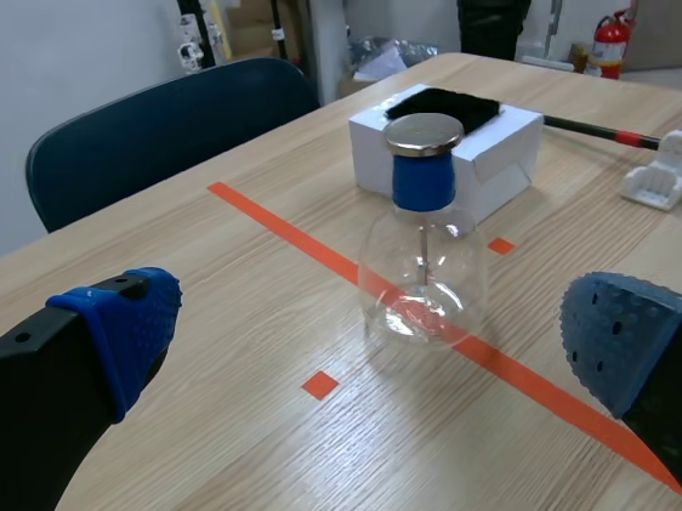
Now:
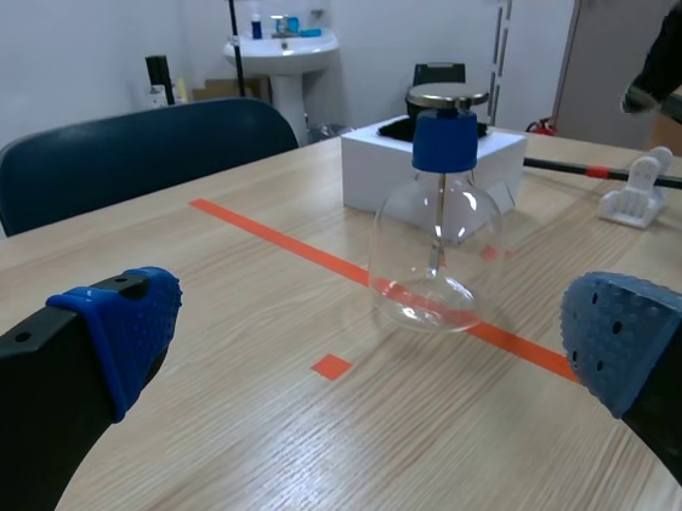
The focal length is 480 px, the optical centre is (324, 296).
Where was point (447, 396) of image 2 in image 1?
[420, 419]
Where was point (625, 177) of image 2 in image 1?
[655, 147]
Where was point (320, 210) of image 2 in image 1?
[333, 192]
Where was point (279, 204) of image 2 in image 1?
[293, 187]
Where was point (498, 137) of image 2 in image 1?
[511, 115]
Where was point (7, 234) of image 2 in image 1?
[48, 231]
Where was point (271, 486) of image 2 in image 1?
[256, 506]
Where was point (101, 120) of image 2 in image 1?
[120, 102]
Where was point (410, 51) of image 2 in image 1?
out of view
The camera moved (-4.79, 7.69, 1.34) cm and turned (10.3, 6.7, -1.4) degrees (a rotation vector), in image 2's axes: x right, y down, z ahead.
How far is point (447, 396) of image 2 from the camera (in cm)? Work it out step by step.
In image 1: (420, 419)
Lens distortion: small
With the camera's turn undone = (420, 419) rotated by (-10.3, -6.7, 1.4) degrees = (363, 515)
Shift in y = 515 - 396 = 119 px
Pixels from centre = 515 - 296 = 219 px
Depth = (focal length * move down - pixels from centre * move ahead) / shift = (480 * 7.69 - 219 * 1.34) / 119 = (3691.2 - 293.46) / 119 = 3397.74 / 119 = 28.6 cm
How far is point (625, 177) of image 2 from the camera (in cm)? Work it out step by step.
In image 1: (655, 147)
Lens distortion: small
With the camera's turn undone = (655, 147) rotated by (-10.3, -6.7, 1.4) degrees = (570, 251)
Shift in y = 251 - 177 = 74 px
Pixels from centre = 251 - 296 = -45 px
Depth = (focal length * move down - pixels from centre * move ahead) / shift = (480 * 7.69 - (-45) * 1.34) / 74 = (3691.2 - (-60.3)) / 74 = 3751.5 / 74 = 50.7 cm
